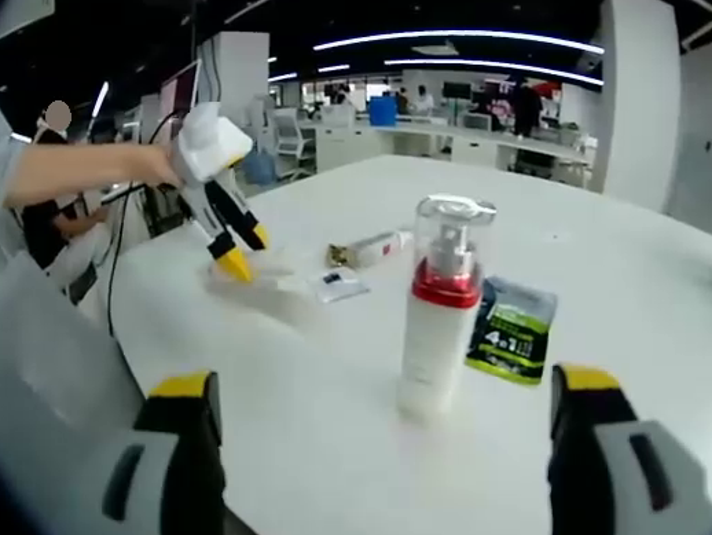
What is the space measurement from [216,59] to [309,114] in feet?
6.757

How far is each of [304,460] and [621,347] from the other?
0.341m

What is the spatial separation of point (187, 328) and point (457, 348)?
0.966 feet

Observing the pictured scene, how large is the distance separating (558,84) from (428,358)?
6123 mm

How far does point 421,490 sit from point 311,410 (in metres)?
0.107

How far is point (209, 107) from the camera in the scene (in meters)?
0.227

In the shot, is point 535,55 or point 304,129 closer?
point 304,129

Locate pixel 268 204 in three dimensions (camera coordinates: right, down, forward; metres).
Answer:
(-0.210, -0.147, 0.656)

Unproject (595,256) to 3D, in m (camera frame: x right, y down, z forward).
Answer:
(0.425, -0.010, 0.384)

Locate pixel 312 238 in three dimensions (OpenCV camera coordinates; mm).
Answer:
(-74, -48, 487)

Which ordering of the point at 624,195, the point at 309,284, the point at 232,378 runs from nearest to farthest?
the point at 232,378, the point at 309,284, the point at 624,195

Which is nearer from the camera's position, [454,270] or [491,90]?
[454,270]

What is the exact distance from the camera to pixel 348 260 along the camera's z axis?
0.408 metres

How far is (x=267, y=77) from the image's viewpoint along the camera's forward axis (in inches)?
156.91

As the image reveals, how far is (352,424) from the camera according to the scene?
20.3cm

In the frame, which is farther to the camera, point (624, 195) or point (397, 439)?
point (624, 195)

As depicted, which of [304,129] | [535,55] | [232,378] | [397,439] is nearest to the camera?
[397,439]

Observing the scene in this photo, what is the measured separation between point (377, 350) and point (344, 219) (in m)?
0.337

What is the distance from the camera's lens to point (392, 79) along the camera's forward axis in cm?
468.3

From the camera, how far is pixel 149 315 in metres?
0.311

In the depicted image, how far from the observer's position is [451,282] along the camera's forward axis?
0.141 meters

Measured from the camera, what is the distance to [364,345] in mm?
277

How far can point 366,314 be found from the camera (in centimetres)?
31.9
